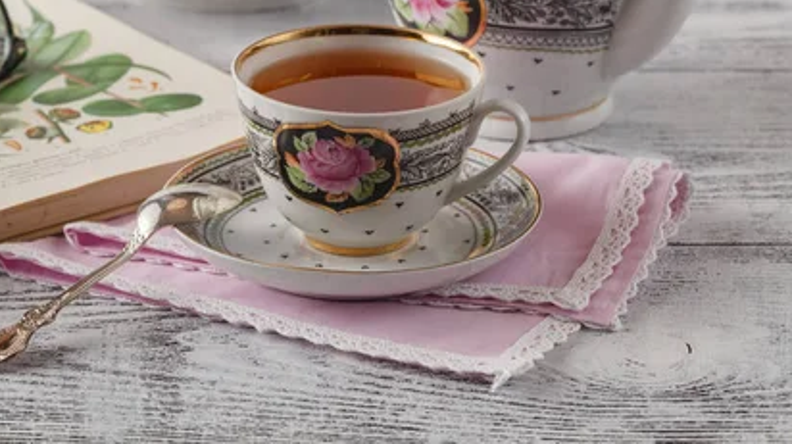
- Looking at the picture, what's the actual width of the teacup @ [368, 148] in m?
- My estimate is 0.103 m.
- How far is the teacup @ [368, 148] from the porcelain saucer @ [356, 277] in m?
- Best guess: 0.048 m.
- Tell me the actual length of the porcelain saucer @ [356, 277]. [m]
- I'd say 0.135 m.
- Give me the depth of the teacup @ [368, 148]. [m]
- Looks like 0.874 m.
